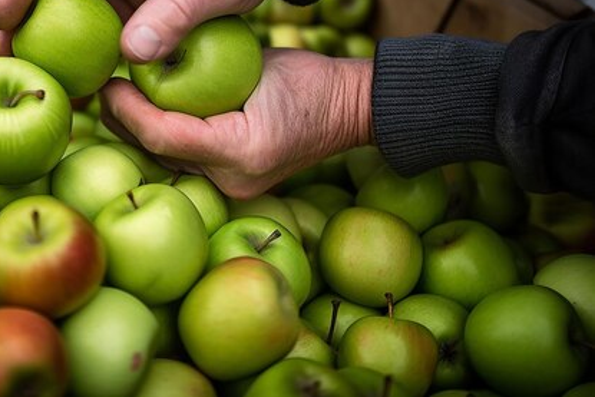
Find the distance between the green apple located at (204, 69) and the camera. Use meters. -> 0.658 m
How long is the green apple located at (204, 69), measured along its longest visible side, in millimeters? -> 70 mm
